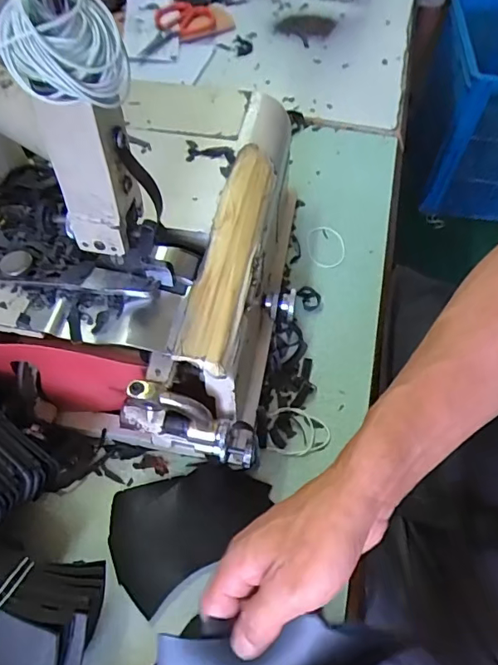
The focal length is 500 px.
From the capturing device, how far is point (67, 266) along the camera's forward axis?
0.389 m

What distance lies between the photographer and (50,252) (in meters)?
0.398

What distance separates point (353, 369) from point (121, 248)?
0.281m

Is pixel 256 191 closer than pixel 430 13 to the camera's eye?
Yes

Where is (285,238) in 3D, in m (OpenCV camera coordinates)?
(0.046, -0.118, 0.631)

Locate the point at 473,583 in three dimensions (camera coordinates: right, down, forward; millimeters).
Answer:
(158, 176, 346)

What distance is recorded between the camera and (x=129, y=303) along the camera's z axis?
38.2 centimetres

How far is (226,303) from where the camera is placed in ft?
1.284

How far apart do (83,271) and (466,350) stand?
27.6cm

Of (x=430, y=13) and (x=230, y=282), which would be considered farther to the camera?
(x=430, y=13)

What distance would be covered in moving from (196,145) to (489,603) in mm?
466

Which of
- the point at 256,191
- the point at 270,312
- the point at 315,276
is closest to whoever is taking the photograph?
the point at 256,191

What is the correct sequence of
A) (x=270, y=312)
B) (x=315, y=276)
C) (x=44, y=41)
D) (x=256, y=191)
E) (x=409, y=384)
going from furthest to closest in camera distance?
(x=315, y=276) → (x=270, y=312) → (x=256, y=191) → (x=409, y=384) → (x=44, y=41)

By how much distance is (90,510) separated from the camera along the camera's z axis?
0.432m

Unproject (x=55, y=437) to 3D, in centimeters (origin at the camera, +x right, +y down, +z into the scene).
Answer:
(-18.1, 9.8, 46.1)

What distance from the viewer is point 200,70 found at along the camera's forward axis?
105.7 cm

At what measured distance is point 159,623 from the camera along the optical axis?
0.377 meters

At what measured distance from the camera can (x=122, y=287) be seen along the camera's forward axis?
37.9cm

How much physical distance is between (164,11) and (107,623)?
1.319 meters

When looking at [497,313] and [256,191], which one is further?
[256,191]

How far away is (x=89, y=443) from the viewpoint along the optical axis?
466mm

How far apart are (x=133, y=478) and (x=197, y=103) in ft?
1.369

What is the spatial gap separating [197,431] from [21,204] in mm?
256
